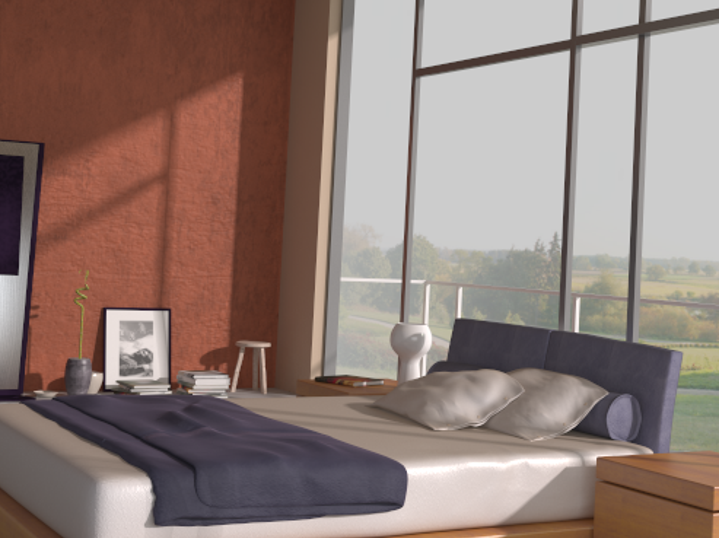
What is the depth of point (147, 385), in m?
8.357
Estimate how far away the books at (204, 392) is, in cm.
855.6
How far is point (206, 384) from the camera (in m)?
8.540
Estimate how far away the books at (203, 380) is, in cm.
855.5
